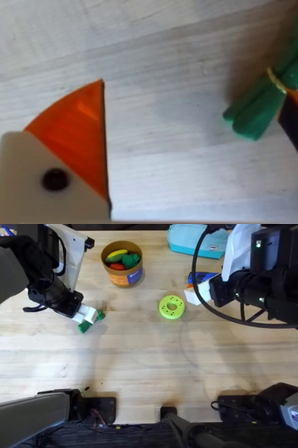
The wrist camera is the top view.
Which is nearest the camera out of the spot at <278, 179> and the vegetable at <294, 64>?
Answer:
the vegetable at <294, 64>
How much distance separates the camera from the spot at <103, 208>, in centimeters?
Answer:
approximately 10.6 centimeters
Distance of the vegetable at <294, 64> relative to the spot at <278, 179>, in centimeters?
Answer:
approximately 9.8 centimeters
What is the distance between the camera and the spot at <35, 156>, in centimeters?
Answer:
approximately 12.1 centimeters
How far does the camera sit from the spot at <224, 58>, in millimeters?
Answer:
approximately 246 millimeters
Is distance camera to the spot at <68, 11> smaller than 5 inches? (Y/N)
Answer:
N
